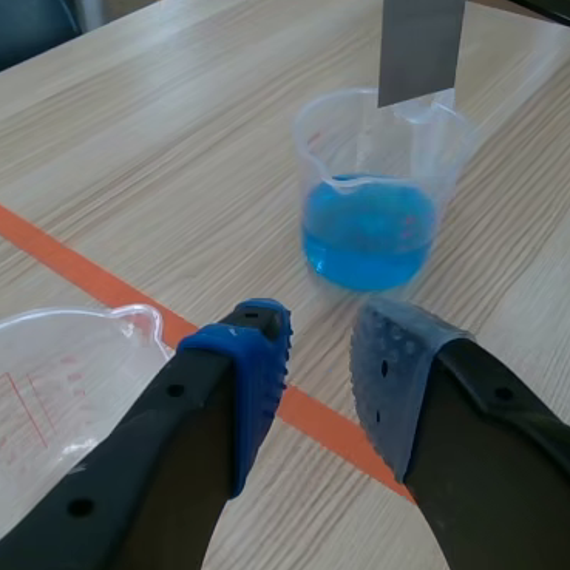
Prompt: If a cursor moved straight across the picture from right to left, would it pass the measuring cup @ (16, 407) before the blue solution?
Response: No.

Prompt: If detections are sorted by top-left-origin y in ascending order, which comes first, the measuring cup or the blue solution?
Response: The blue solution.

Prompt: If the measuring cup drifted to the left in the image, would it gain clearance from the blue solution?
Response: Yes.

